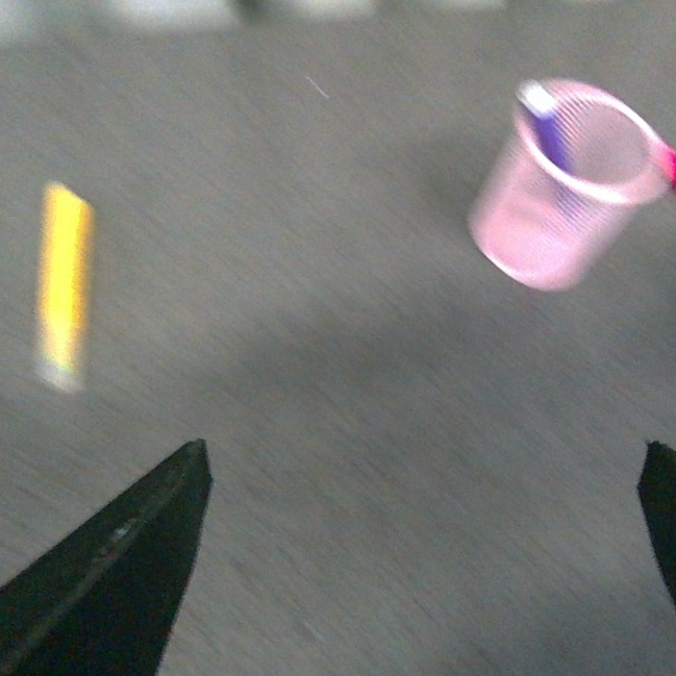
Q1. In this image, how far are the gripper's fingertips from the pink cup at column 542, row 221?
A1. 28.2 centimetres

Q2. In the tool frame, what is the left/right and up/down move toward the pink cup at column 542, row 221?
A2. right 10.1 centimetres / down 3.7 centimetres

